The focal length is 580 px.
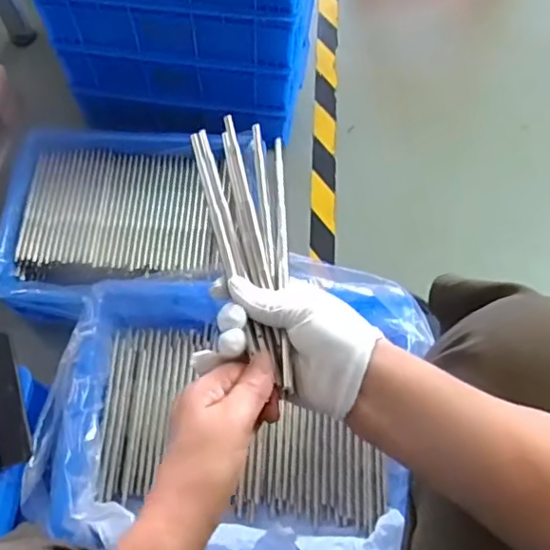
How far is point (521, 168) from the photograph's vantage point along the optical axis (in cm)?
118.2

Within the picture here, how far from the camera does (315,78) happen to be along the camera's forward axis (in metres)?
1.188

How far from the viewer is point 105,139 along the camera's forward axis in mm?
963

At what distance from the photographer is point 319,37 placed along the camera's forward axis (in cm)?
122.4

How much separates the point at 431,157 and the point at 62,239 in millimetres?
825

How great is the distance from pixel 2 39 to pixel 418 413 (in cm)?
121.7

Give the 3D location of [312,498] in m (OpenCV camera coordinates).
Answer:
(0.044, 0.273, 0.725)

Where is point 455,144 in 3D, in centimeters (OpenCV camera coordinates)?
(38.3, -28.0, 128.3)

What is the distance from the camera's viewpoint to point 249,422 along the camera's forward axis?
0.369m

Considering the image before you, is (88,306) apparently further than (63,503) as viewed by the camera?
Yes

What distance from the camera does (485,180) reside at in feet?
4.046

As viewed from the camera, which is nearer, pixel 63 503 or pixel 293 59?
pixel 63 503

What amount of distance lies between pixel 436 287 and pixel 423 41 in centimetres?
90.6

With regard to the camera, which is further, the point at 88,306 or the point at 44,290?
the point at 44,290

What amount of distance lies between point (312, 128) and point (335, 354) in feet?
2.650

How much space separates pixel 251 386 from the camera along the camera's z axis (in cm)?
38.8

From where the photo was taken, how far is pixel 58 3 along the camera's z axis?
0.840 m

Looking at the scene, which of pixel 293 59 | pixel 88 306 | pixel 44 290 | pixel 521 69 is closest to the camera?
pixel 88 306

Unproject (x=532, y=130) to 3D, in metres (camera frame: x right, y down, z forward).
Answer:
(0.494, -0.280, 1.168)

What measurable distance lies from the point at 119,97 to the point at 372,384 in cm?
79.9

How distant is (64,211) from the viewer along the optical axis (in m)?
0.954

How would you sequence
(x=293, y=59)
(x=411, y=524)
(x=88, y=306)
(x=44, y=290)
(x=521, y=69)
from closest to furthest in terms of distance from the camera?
(x=411, y=524), (x=88, y=306), (x=44, y=290), (x=293, y=59), (x=521, y=69)

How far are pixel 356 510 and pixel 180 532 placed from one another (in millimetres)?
435
